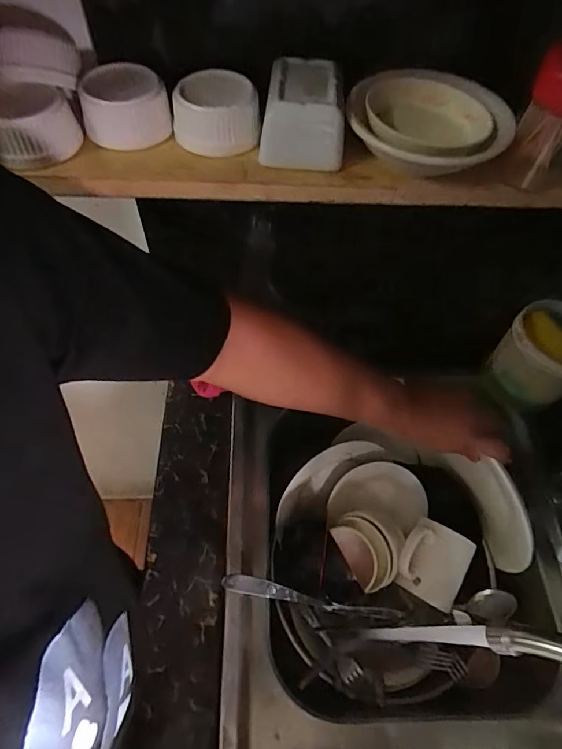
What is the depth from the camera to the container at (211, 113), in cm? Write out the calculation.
Edge pixels: (216, 69), (216, 157)
Real size parallel to the image plane ≈ 6.9 cm
Size in the image = 157 - 69 = 88 px
Focal length ≈ 450 px
Distance from the camera = focal length · real size / size in the image = 450 · 6.9 / 88 = 35.3 cm
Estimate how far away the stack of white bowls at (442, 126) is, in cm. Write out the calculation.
Edge pixels: (346, 106), (514, 139)
Real size parallel to the image plane ≈ 13.0 cm
Size in the image = √((514 - 346)² + (139 - 106)²) = 171 px
Distance from the camera = focal length · real size / size in the image = 450 · 13.0 / 171 = 34.2 cm
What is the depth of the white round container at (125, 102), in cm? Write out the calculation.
Edge pixels: (80, 106), (169, 106)
Real size parallel to the image plane ≈ 6.9 cm
Size in the image = 169 - 80 = 89 px
Distance from the camera = focal length · real size / size in the image = 450 · 6.9 / 89 = 34.9 cm
